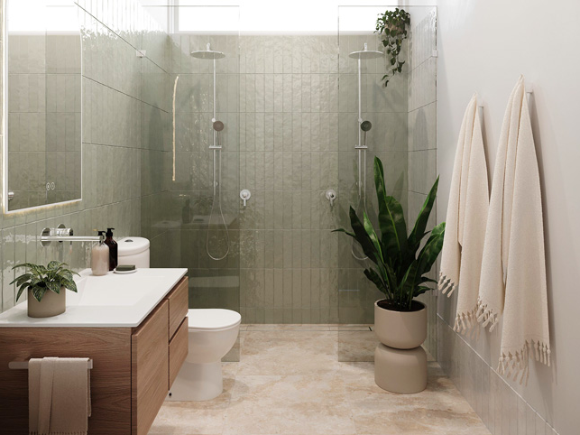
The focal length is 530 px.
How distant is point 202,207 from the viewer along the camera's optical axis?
3.47 m

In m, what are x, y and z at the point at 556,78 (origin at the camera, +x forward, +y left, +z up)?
(1.99, -0.99, 0.52)

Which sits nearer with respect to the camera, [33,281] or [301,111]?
[33,281]

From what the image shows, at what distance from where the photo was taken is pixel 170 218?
347 centimetres

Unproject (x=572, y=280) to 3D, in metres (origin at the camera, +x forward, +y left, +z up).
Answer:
(1.92, -1.01, -0.22)

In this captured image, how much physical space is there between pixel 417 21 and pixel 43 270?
283 centimetres

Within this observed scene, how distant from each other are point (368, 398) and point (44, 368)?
1.94 m

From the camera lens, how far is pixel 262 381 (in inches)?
128

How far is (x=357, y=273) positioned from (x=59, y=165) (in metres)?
2.05

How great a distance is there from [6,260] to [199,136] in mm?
1727

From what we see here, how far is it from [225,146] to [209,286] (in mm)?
922

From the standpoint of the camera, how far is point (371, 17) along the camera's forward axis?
3.48 meters

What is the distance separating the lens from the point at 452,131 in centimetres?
324

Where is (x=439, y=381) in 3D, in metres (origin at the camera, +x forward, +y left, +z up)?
(3.30, -0.92, -1.01)

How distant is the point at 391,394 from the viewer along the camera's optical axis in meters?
3.09

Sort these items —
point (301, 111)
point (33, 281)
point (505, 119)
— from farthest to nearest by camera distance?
point (301, 111), point (505, 119), point (33, 281)

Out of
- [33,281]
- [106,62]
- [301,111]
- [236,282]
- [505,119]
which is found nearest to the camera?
[33,281]

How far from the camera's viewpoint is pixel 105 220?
291cm

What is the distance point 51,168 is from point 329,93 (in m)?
2.64

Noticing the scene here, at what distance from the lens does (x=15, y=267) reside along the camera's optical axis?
1857mm

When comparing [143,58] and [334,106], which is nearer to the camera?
[143,58]

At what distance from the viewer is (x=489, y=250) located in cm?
223
